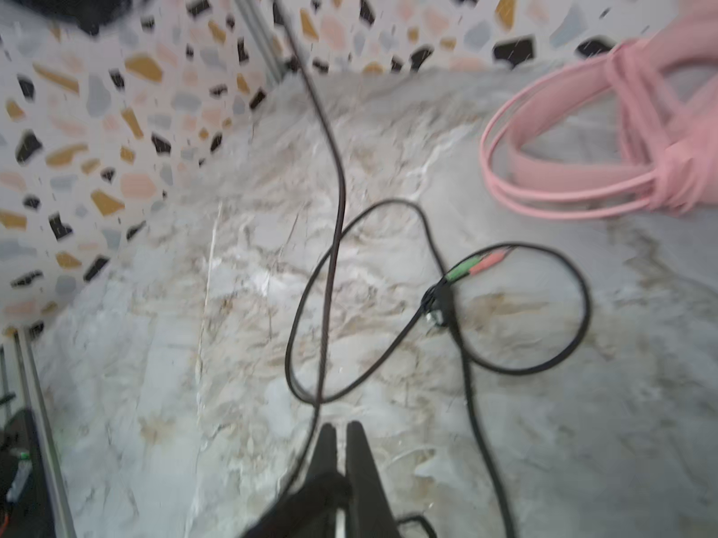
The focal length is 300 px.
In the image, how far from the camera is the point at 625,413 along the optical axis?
0.205m

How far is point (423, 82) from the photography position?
0.486 metres

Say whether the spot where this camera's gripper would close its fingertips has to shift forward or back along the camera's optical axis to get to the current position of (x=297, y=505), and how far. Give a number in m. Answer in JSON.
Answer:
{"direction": "back", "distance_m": 0.032}

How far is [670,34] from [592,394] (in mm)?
273

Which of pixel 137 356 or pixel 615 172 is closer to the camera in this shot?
pixel 615 172

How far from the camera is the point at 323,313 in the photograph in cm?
32.0

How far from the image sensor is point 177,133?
2.038ft

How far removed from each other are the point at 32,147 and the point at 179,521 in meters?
0.591

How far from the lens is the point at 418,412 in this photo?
0.243 metres

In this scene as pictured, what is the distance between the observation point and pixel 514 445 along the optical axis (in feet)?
0.702

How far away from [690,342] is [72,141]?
32.37 inches

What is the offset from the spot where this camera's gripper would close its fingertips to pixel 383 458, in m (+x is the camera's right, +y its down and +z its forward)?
(0.025, 0.087, 0.139)

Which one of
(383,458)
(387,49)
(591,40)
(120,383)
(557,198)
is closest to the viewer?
(383,458)

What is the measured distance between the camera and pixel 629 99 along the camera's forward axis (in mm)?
253

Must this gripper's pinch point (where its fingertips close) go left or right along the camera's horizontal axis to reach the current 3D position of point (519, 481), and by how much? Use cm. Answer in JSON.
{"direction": "right", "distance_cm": 11.0}

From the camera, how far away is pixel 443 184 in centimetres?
35.9

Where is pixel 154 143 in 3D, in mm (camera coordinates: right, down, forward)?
(-422, -242, 595)

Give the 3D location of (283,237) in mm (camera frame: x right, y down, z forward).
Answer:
(-103, -40, 404)

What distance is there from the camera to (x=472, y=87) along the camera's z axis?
0.438m

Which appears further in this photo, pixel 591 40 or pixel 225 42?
pixel 225 42

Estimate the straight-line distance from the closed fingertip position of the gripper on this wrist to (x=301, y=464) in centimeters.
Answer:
19.0

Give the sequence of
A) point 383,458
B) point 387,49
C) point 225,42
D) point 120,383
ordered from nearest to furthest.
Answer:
1. point 383,458
2. point 120,383
3. point 387,49
4. point 225,42

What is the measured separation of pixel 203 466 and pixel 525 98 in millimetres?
525

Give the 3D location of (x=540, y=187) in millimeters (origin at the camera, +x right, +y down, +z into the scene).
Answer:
(168, -72, 292)

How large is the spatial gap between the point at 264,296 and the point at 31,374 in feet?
1.359

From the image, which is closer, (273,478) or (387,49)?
(273,478)

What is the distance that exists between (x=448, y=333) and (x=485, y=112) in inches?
11.40
